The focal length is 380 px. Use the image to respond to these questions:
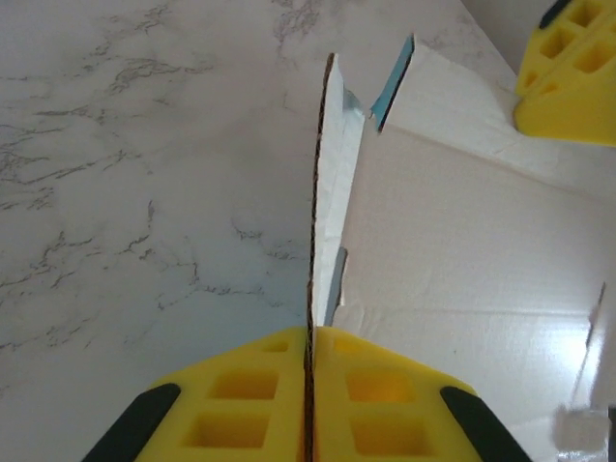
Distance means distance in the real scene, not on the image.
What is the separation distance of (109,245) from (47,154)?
0.048m

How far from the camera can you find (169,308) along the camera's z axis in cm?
16.8

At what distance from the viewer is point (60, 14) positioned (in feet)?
0.613

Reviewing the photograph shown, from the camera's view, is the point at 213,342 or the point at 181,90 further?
the point at 181,90

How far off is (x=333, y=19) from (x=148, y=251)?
26.2 centimetres

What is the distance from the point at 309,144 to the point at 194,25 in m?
0.103

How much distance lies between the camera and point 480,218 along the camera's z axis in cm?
16.2

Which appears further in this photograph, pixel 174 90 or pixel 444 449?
pixel 174 90

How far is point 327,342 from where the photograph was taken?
8.1 cm

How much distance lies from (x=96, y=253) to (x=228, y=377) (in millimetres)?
118

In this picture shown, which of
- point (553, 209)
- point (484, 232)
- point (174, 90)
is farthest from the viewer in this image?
point (174, 90)

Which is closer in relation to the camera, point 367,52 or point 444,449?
point 444,449

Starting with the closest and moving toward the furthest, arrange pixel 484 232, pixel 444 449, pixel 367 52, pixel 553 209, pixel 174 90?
pixel 444 449
pixel 484 232
pixel 553 209
pixel 174 90
pixel 367 52

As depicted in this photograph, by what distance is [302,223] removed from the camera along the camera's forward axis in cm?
22.7

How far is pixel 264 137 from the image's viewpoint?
0.234 m

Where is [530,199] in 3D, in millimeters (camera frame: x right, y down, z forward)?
(105, -15, 177)

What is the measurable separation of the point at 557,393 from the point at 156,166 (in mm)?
257

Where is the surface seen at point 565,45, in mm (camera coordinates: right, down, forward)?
(98, -71, 144)

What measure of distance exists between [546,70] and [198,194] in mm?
162

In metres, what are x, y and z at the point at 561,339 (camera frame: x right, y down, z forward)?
(0.142, 0.061, 0.211)

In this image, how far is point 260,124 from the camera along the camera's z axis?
0.236 metres

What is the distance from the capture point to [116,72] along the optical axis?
0.193 m

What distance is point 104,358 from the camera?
14.8cm
